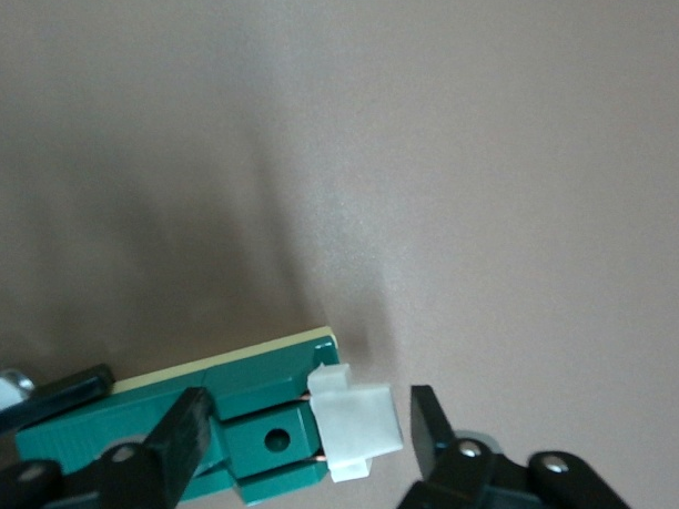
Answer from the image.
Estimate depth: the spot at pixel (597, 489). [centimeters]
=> 9.3 cm.
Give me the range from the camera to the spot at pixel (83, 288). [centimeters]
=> 17.6 cm.
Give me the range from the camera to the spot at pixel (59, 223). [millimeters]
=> 172 mm.
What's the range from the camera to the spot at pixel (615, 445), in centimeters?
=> 22.4 cm.
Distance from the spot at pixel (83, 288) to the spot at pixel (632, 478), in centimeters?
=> 28.7 cm.
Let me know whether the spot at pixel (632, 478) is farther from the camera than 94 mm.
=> Yes.
